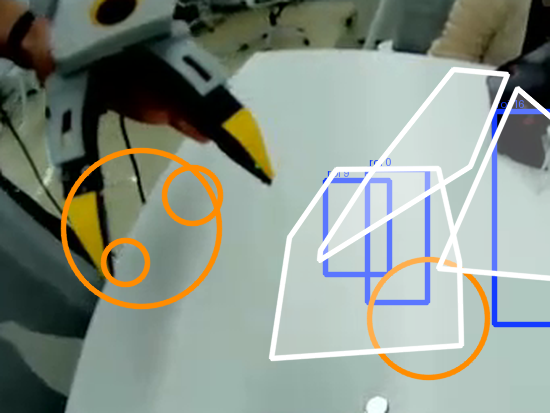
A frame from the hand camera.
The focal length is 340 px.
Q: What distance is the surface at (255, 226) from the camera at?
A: roughly 307 mm
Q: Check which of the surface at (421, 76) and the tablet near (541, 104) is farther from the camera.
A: the surface at (421, 76)
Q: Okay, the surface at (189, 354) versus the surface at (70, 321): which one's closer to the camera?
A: the surface at (189, 354)
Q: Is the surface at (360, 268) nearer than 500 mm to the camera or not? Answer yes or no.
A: yes
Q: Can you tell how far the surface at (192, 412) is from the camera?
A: roughly 204 mm
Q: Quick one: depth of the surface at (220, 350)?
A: roughly 233 mm
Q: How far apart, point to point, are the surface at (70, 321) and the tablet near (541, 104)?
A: roughly 560 mm
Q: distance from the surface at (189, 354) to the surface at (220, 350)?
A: roughly 26 mm
